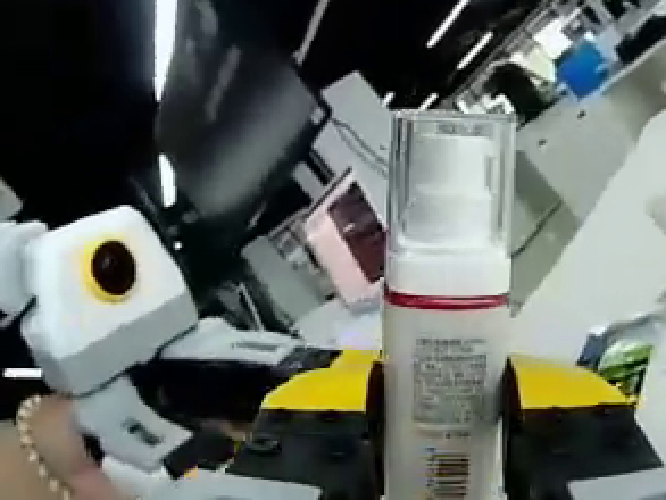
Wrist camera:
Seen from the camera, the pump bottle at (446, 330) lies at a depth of 4.0 inches.
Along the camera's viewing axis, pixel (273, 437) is 3.3 inches out.
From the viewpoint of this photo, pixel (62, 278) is 6.6 inches away.
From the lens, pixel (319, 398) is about 3.9 inches away.
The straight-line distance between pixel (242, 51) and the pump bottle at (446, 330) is 28.2 inches.
